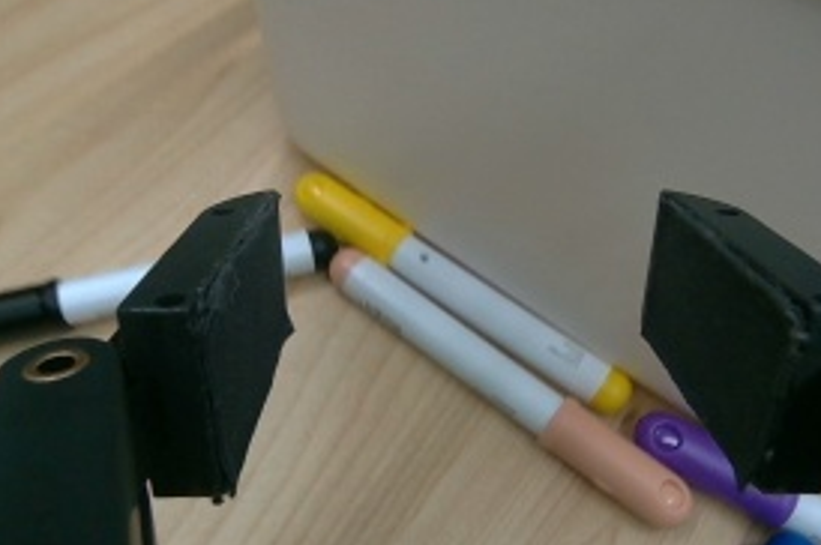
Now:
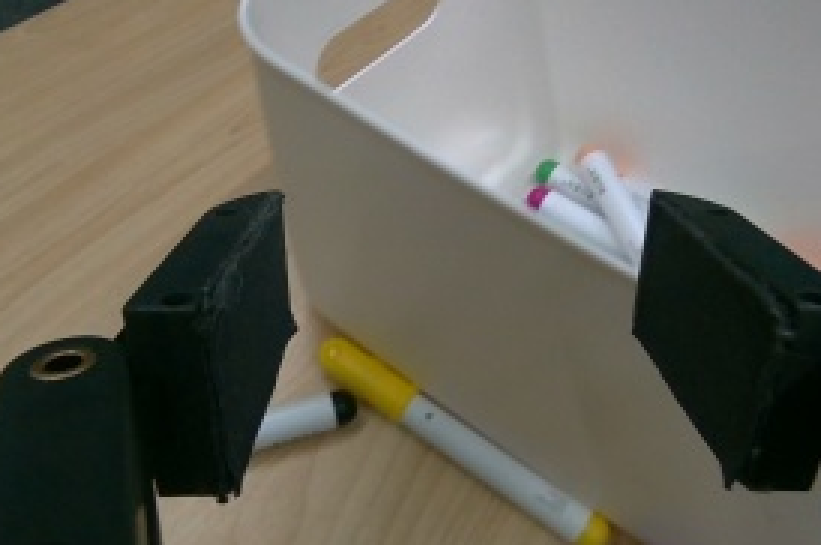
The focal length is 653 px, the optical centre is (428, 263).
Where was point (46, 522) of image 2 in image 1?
on the gripper
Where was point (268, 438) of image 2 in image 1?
hidden
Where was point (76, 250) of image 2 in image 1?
[18, 77]
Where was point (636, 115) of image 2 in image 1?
out of view
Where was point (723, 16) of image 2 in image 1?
out of view
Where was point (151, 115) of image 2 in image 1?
out of view
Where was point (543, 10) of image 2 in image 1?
out of view
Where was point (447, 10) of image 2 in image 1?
out of view
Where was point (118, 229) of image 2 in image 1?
[68, 58]
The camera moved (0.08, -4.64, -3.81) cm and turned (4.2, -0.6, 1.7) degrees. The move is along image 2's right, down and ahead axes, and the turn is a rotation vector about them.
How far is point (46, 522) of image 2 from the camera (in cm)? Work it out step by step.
Same point in image 1: it moves with the camera, so can't triangulate
Depth by eye ≈ 5.4 cm
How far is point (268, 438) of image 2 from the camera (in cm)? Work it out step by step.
Same point in image 1: hidden, so can't triangulate
Depth by eye ≈ 25.6 cm
